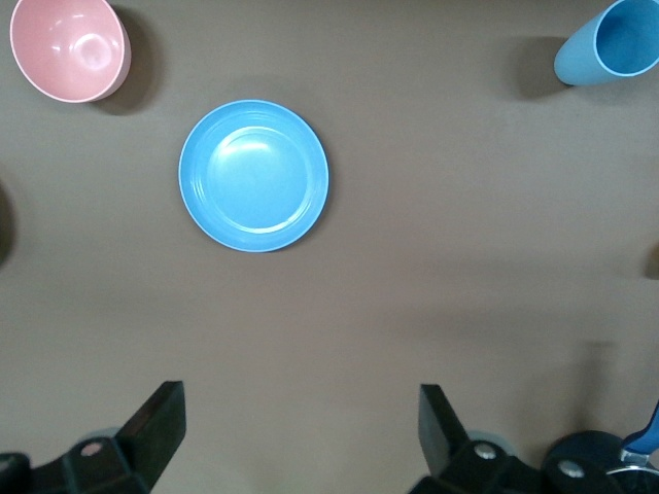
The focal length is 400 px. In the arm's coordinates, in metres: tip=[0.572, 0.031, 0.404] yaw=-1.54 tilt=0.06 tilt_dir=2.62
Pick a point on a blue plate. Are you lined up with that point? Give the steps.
Blue plate: pixel (253, 175)
Going straight down, the gripper lands at: (330, 243)
Error right in the image ≈ -0.104 m
Error up in the image ≈ 0.095 m
Image right, in the arm's axes = (cos(yaw), sin(yaw)) = (cos(-1.54), sin(-1.54)) = (0.031, -1.000)
Image up, in the arm's axes = (-sin(yaw), cos(yaw)) = (1.000, 0.031)
Move = error right · image right + error up · image up = -0.104 · (0.031, -1.000) + 0.095 · (1.000, 0.031) = (0.092, 0.107) m
New position = tip + move = (0.572, 0.031) + (0.092, 0.107) = (0.664, 0.138) m
Distance to move = √(0.092² + 0.107²) = 0.141 m
Lined up (within 0.02 m)? 0.141 ≥ 0.02, so no
